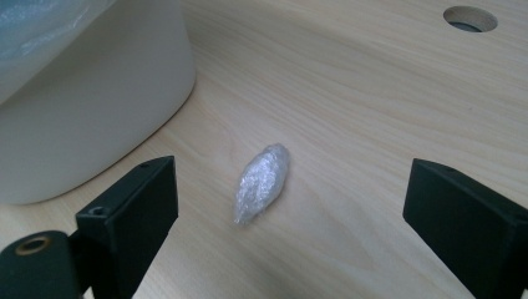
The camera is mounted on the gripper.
the crumpled plastic wad overall length - 0.06 meters
the crumpled plastic wad camera distance - 0.16 meters
